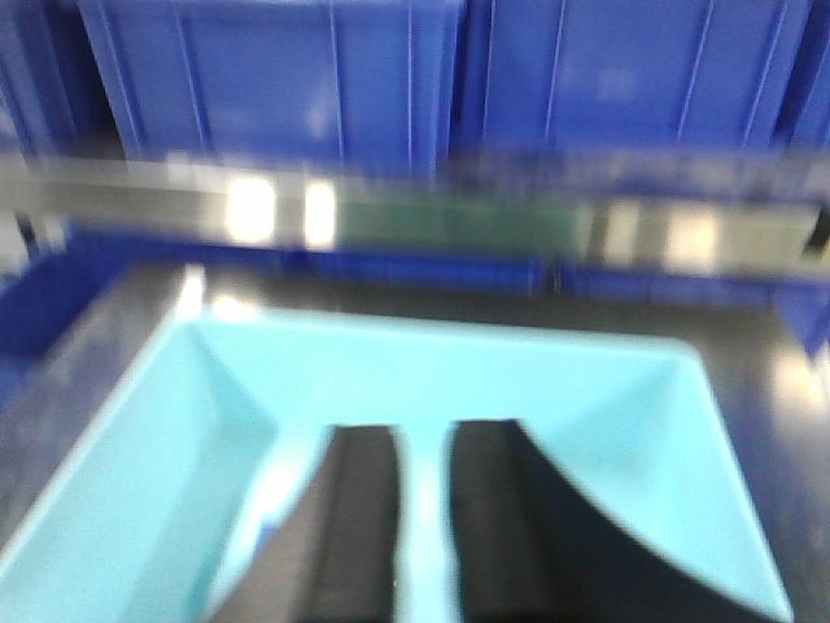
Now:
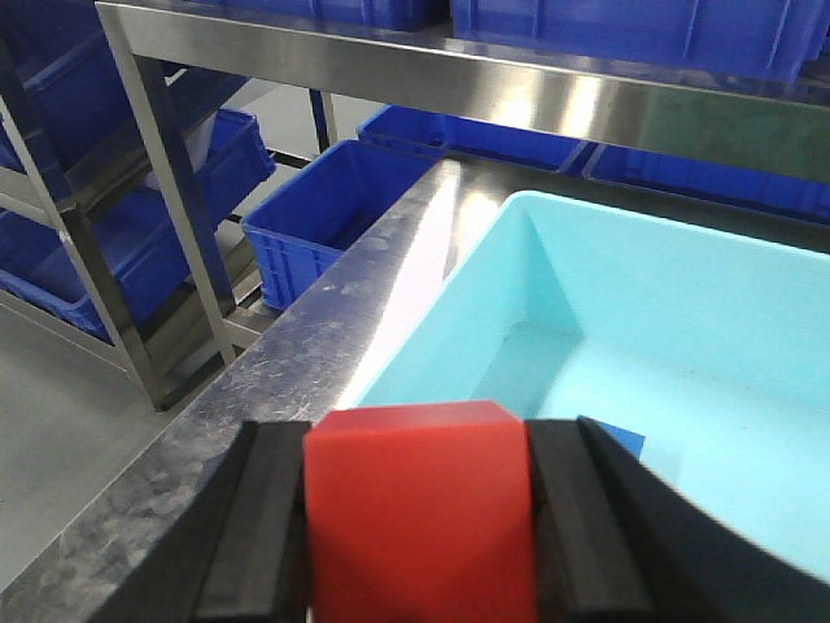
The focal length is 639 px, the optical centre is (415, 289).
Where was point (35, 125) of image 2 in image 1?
out of view
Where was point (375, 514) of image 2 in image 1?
out of view
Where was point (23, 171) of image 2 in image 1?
out of view
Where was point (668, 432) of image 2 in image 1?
hidden
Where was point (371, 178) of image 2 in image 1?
[88, 281]
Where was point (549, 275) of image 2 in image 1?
[230, 384]
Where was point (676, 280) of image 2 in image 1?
[335, 370]
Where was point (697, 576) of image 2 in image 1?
on the gripper
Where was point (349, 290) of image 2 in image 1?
[31, 438]
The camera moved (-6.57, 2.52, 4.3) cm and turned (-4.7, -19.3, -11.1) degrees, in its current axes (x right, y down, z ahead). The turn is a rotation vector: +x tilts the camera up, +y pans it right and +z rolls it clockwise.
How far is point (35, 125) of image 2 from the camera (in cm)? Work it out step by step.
Match in image 1: out of view, so can't triangulate
Depth ≈ 95.0 cm
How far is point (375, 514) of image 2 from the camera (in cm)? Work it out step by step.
Match in image 1: out of view, so can't triangulate
Depth ≈ 9.2 cm
